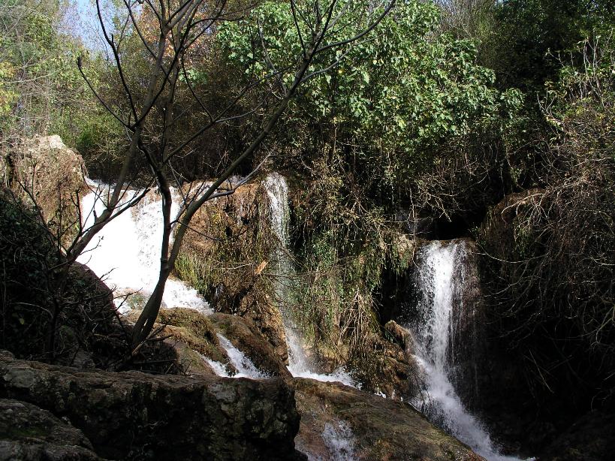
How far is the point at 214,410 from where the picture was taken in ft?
10.3

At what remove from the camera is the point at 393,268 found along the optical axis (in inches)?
439

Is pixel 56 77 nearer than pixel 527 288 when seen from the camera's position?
No

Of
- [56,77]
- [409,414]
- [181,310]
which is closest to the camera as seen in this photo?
[409,414]

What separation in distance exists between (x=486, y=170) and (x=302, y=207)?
12.0ft

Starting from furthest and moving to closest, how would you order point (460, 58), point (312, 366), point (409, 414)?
point (460, 58) > point (312, 366) > point (409, 414)

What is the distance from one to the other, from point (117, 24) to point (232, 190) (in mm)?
16762

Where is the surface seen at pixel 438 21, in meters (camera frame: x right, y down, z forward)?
(2.86, -4.58, 12.91)

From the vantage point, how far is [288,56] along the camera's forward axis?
1059 cm

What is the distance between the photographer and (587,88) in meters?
10.7

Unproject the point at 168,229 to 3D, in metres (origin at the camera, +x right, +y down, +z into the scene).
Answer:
(-0.78, -0.01, 3.33)

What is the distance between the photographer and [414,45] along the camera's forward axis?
1158 cm

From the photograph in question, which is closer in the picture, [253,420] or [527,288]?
[253,420]

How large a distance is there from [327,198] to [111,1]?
14.8 metres

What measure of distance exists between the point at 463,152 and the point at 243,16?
31.7 ft

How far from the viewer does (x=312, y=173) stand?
11594mm

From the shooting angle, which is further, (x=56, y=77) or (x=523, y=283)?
(x=56, y=77)

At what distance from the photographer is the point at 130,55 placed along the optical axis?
17188 mm

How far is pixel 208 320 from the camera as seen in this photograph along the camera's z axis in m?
8.52

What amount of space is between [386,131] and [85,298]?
7.81 meters

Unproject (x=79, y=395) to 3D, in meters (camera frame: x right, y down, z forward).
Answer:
(-1.07, 0.78, 2.77)

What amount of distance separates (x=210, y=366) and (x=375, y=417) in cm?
226

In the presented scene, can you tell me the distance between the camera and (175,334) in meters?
7.68
